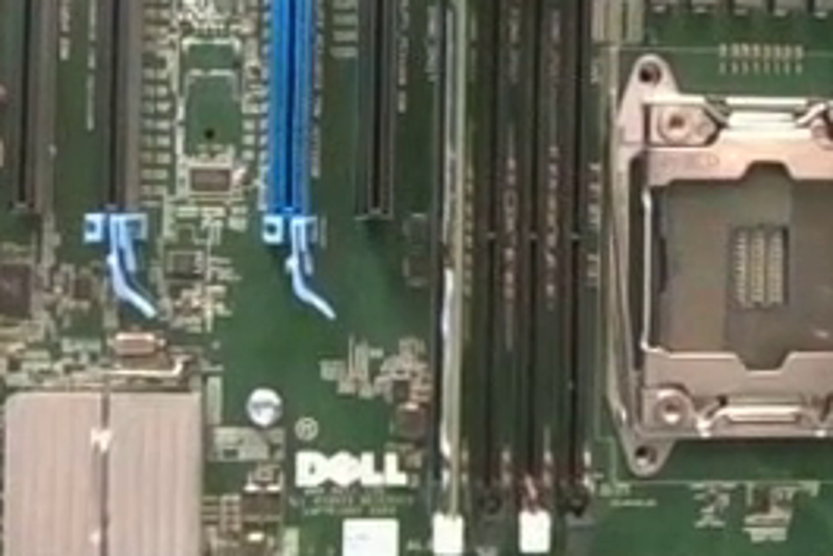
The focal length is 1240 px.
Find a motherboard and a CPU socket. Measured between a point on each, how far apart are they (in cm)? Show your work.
Motherboard: pixel (435, 180), depth ≈ 30.5 cm
CPU socket: pixel (749, 274), depth ≈ 31.0 cm
Difference across the image ≈ 8.2 cm
Depth difference = 31.0 - 30.5 = 0.5 cm
Distance = √(difference across the image² + depth difference²) = √(8.2² + 0.5²) = 8.2 cm
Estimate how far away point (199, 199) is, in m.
0.300
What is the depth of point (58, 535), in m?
0.286
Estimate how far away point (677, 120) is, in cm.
30.7
